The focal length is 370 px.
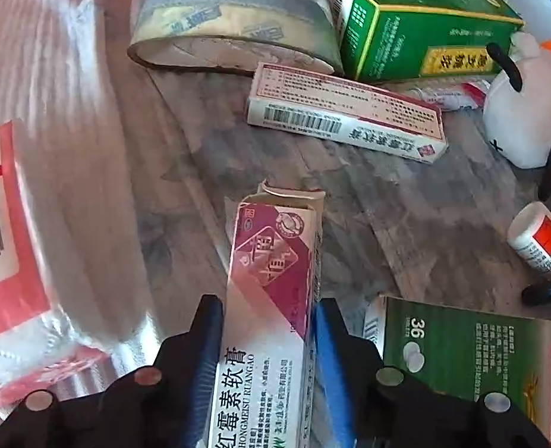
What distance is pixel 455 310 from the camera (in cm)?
11.9

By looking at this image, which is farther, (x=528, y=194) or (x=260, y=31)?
(x=528, y=194)

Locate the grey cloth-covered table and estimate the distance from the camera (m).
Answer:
(76, 98), 0.166 m

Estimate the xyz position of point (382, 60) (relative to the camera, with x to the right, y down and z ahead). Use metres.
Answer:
(0.059, -0.089, 0.180)

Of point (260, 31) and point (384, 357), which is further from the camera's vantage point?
point (260, 31)

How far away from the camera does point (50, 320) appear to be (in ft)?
0.248

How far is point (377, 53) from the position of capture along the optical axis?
17.6 centimetres

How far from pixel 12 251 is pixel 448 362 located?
0.139m

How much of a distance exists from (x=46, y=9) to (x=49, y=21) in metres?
0.023

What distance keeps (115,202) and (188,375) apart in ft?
0.292

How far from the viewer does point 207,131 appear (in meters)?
0.165

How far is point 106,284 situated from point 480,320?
0.464 ft

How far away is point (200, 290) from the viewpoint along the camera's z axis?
5.23 inches

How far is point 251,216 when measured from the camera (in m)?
0.115

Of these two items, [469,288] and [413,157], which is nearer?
[469,288]

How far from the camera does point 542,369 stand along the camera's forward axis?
0.112 meters

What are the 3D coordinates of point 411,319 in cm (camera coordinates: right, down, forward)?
(4.6, 3.2, 11.6)

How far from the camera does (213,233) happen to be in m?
0.143
